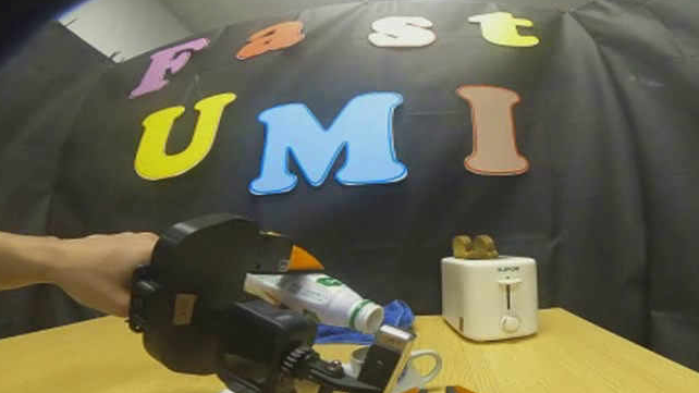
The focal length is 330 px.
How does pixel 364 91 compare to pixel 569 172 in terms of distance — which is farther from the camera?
pixel 364 91

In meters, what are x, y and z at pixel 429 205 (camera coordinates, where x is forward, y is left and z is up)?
(0.683, -0.166, -0.019)

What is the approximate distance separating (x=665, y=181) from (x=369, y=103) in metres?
0.69

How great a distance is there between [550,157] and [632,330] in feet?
1.63

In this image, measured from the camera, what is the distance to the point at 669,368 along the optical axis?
18.4 centimetres

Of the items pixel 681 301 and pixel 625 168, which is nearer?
pixel 681 301

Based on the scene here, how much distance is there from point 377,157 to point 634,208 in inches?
23.11

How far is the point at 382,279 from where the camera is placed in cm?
67.4

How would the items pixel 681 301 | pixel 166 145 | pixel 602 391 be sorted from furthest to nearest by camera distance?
pixel 166 145
pixel 681 301
pixel 602 391

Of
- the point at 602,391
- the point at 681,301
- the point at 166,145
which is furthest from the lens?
the point at 166,145

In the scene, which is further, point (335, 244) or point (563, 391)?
point (335, 244)

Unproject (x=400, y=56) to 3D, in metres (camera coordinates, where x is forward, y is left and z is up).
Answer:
(0.767, -0.102, 0.427)

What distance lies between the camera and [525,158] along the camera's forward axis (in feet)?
2.19

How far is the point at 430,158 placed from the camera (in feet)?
2.29

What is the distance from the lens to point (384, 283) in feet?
2.21

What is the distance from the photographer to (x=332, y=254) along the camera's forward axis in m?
0.70

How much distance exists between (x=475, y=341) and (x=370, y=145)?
0.50 m

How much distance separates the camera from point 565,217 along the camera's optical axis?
62.1 cm

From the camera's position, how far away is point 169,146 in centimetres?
84.5

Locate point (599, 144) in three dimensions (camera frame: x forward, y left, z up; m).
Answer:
(0.597, -0.556, 0.189)

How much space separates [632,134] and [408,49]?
594 mm

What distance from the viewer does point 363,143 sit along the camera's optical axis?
72.9cm

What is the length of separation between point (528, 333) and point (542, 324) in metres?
0.09
